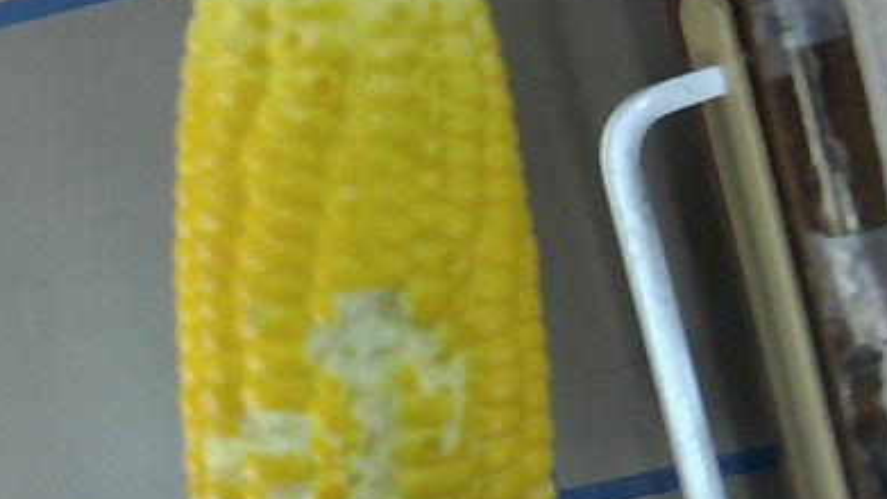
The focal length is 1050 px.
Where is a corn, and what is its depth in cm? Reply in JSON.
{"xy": [361, 341], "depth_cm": 12.1}
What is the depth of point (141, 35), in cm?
40.8
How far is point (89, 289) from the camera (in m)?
0.420
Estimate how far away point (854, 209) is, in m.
0.221
